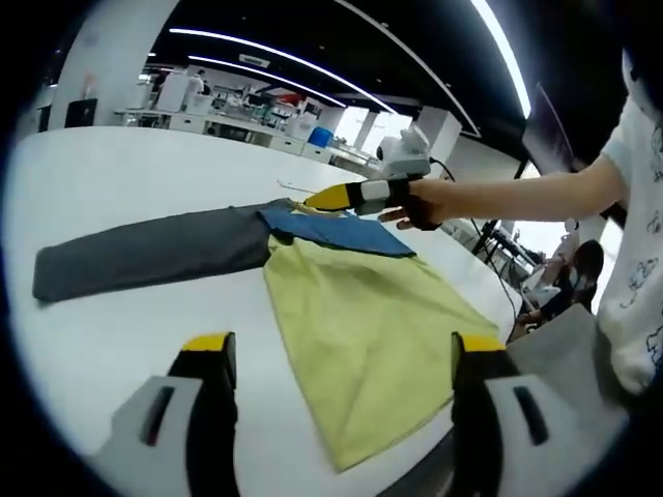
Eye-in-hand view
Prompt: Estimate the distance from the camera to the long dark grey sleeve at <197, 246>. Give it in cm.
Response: Around 21 cm.

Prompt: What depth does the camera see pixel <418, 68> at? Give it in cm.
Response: Around 270 cm.

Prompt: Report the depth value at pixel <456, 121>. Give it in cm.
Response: It's about 373 cm away.

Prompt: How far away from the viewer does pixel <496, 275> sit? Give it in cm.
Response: Estimated at 70 cm.

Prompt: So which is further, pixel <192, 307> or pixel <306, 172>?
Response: The more distant is pixel <306, 172>.

